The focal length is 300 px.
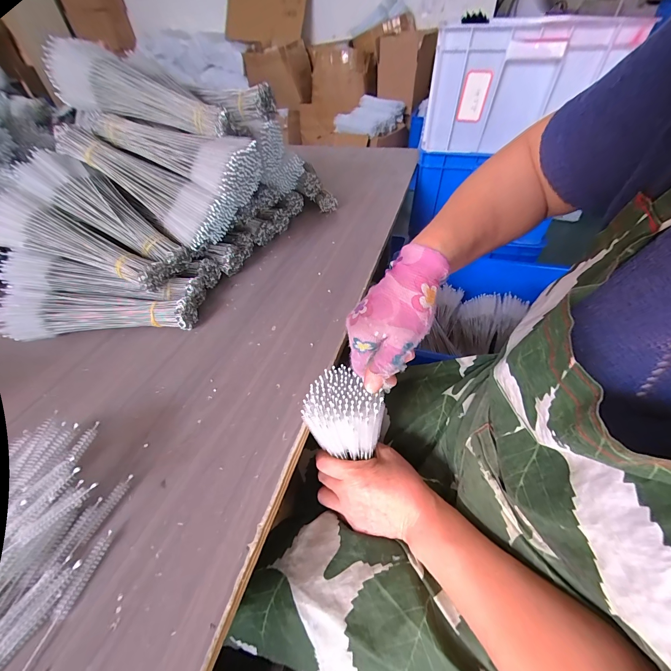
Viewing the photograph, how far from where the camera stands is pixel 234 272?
519 mm

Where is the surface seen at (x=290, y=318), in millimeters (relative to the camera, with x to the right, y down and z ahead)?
(-66, -24, 439)

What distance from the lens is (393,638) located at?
253 millimetres

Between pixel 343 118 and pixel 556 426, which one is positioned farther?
pixel 343 118

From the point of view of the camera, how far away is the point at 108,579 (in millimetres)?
232

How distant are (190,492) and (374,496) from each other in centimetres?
17.4

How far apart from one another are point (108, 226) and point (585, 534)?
602 millimetres

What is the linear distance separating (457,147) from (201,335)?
0.772 meters

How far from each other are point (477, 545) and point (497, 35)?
87.2 cm

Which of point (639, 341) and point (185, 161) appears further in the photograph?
point (185, 161)

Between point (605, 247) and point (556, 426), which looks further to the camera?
point (605, 247)

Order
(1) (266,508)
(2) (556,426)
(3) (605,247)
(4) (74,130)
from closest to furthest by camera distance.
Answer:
1. (2) (556,426)
2. (3) (605,247)
3. (1) (266,508)
4. (4) (74,130)

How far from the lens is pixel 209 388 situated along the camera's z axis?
0.356 m

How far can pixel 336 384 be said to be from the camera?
1.063 feet

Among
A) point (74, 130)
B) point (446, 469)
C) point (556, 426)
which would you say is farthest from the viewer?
point (74, 130)

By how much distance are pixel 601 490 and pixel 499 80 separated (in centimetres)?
81.7

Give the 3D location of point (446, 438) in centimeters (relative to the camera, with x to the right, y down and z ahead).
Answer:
(13.3, 12.4, 36.2)

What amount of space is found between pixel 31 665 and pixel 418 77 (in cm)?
283.4

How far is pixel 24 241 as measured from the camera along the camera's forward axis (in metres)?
0.408

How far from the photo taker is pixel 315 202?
66.2 centimetres

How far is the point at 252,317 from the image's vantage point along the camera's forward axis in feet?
1.442

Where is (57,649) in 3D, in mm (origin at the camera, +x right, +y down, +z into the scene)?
(-189, 213, 205)

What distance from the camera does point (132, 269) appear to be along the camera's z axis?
0.396 m
